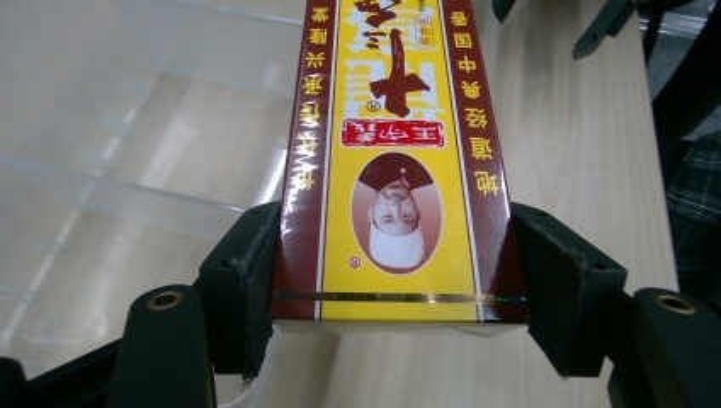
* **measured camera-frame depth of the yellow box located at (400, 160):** 3.3 inches.
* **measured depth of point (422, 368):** 7.0 inches.
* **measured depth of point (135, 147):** 8.6 inches.
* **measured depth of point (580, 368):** 2.6 inches.
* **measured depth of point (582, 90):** 9.9 inches.
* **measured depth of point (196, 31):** 8.2 inches.
